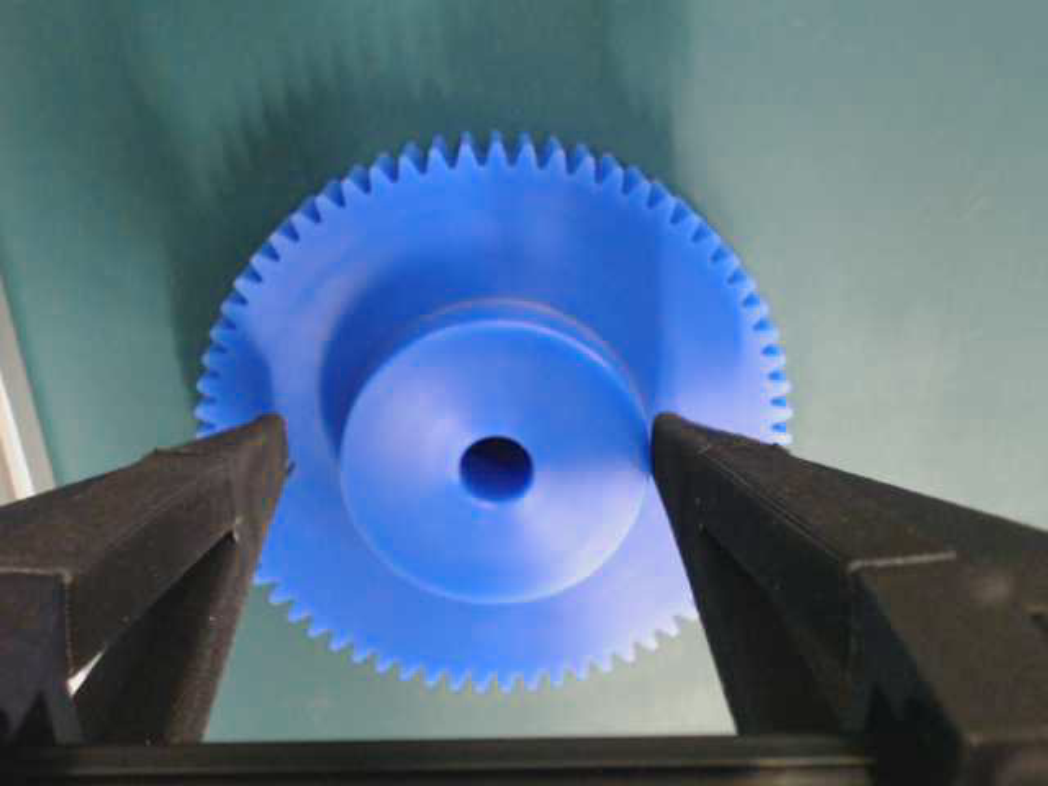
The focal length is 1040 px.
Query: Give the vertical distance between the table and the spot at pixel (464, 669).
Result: The spot at pixel (464, 669) is 23 millimeters above the table.
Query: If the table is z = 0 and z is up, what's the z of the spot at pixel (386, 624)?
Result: Relative to the table, the height of the spot at pixel (386, 624) is 22 millimeters.
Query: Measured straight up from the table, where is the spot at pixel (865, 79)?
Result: Relative to the table, the height of the spot at pixel (865, 79) is 0 millimeters.
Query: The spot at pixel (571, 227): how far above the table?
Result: The spot at pixel (571, 227) is 20 millimeters above the table.
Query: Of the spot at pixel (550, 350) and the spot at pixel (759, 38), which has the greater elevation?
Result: The one that's higher is the spot at pixel (550, 350).
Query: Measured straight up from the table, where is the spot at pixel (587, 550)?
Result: Measured up from the table, the spot at pixel (587, 550) is at 29 millimeters.
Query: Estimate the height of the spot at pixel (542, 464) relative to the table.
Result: Measured up from the table, the spot at pixel (542, 464) is at 28 millimeters.
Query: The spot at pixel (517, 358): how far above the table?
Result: Measured up from the table, the spot at pixel (517, 358) is at 28 millimeters.
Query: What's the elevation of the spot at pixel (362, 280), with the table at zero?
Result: Relative to the table, the height of the spot at pixel (362, 280) is 19 millimeters.
